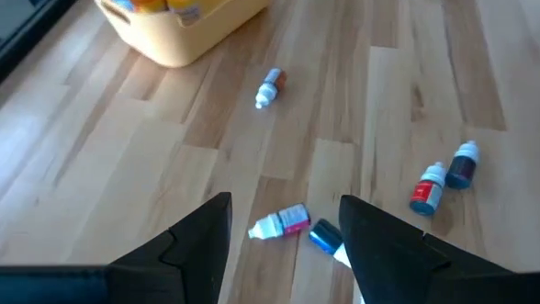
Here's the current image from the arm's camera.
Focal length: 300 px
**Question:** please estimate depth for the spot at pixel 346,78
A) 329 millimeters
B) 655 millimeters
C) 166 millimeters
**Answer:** A

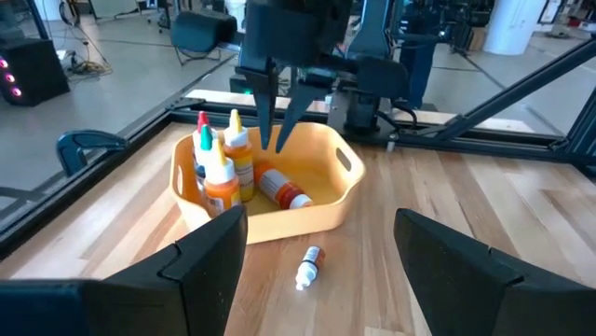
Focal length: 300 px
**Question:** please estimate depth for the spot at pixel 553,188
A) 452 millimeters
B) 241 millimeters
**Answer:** A

